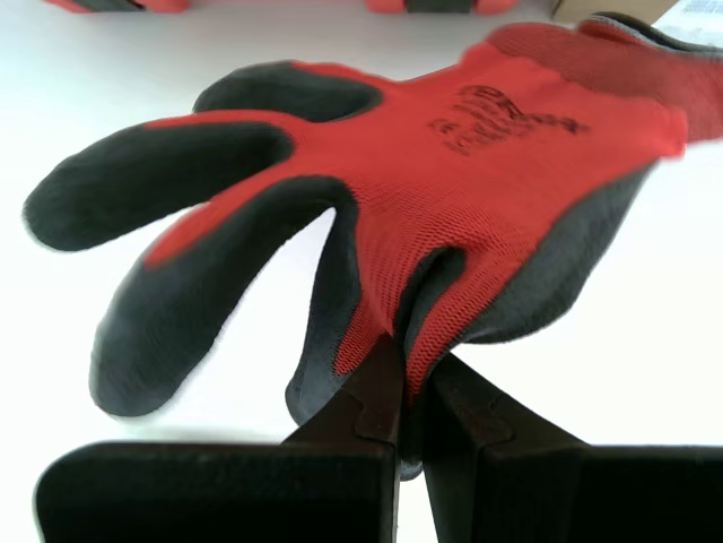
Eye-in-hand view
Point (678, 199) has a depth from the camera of 24.1 centimetres.
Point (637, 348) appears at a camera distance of 25.3 centimetres.
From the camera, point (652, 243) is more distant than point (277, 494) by 21.0 centimetres.
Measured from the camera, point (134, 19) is 26.4 centimetres away.
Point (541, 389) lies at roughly 26.3 centimetres from the camera.
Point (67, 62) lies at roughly 27.2 centimetres from the camera.
